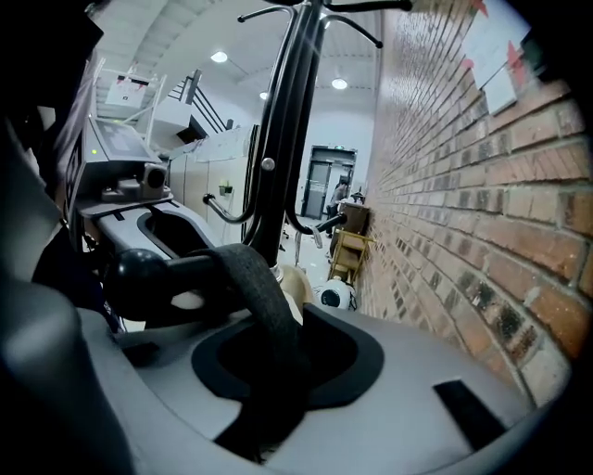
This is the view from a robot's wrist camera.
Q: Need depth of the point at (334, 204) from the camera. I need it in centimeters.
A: ~253.5 centimeters.
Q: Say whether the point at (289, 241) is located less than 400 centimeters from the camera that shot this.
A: Yes.
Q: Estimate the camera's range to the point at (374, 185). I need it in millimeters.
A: ~1807 millimeters.
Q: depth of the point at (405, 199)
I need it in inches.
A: ~25.5 inches.
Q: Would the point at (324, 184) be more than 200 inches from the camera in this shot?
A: No.
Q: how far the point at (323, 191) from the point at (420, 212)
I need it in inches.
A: ~161.8 inches.
